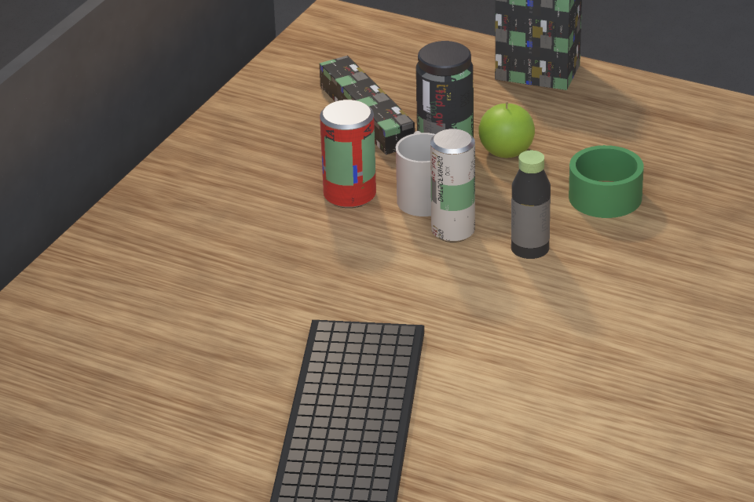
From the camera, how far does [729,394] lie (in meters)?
2.506

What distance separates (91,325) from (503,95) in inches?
27.66

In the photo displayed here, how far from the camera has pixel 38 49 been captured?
2813mm

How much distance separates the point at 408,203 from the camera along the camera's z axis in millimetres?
2802

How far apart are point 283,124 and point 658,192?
507mm

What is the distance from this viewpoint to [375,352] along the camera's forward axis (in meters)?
2.556

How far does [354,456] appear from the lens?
2411 mm

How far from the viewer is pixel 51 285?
8.878 ft

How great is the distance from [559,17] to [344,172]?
0.399 m

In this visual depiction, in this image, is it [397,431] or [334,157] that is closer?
[397,431]

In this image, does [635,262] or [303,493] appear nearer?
[303,493]

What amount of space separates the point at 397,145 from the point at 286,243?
0.183m

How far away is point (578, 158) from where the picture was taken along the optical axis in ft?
9.246

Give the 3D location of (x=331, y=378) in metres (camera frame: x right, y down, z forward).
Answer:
(-0.050, 0.141, 2.520)

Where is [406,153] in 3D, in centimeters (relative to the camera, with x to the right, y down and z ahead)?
(3.6, -12.1, 282.0)

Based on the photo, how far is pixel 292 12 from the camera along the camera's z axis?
458.5cm

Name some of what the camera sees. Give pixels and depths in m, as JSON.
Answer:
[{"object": "keyboard", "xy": [350, 413], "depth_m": 2.469}, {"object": "bottle", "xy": [530, 207], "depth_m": 2.683}]

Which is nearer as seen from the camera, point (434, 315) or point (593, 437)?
point (593, 437)
